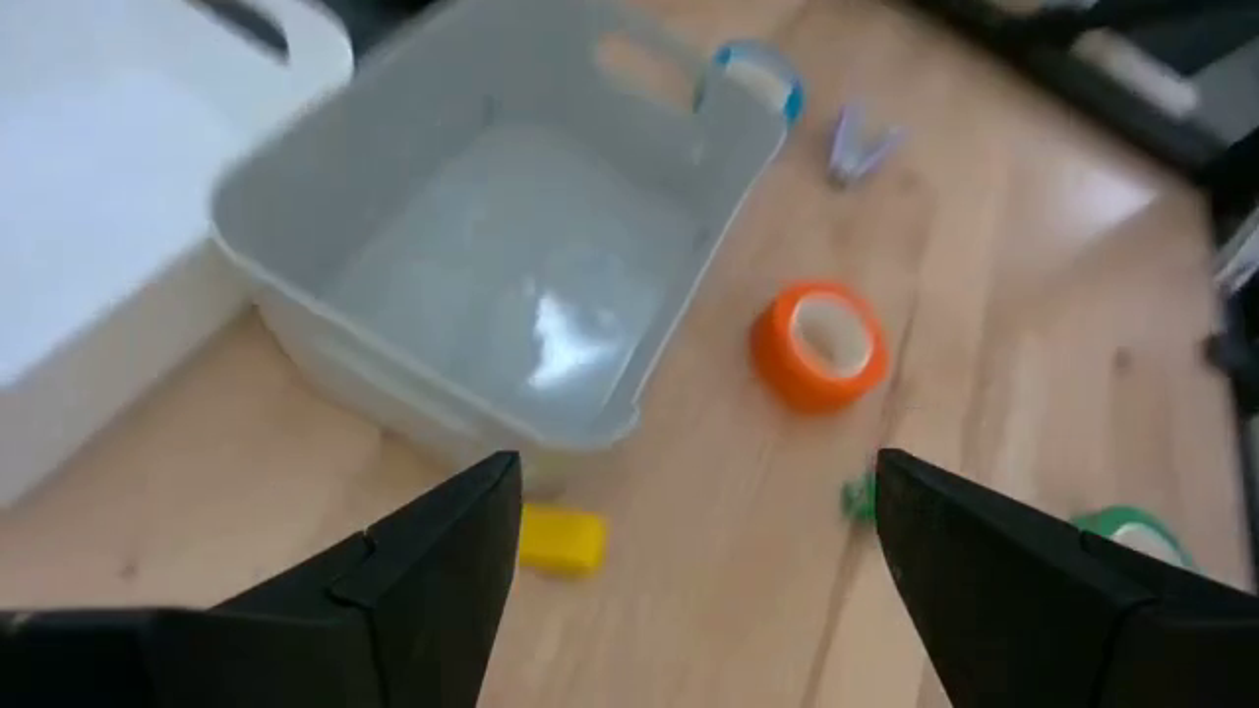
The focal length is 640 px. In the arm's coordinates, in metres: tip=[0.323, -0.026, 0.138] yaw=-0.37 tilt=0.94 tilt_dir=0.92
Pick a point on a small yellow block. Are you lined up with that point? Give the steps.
Small yellow block: pixel (561, 531)
Spot straight below the gripper: (522, 608)
Error right in the image ≈ 0.007 m
Error up in the image ≈ 0.023 m
Image right, in the arm's axes = (cos(yaw), sin(yaw)) = (cos(-0.37), sin(-0.37)) = (0.932, -0.362)
Image up, in the arm's axes = (-sin(yaw), cos(yaw)) = (0.362, 0.932)
Move = error right × image right + error up × image up = 0.007 × (0.932, -0.362) + 0.023 × (0.362, 0.932) = (0.015, 0.019) m
New position = tip + move = (0.323, -0.026) + (0.015, 0.019) = (0.338, -0.007) m
Length of the move = √(0.015² + 0.019²) = 0.024 m
Lined up (within 0.02 m)? 0.024 ≥ 0.02, so no
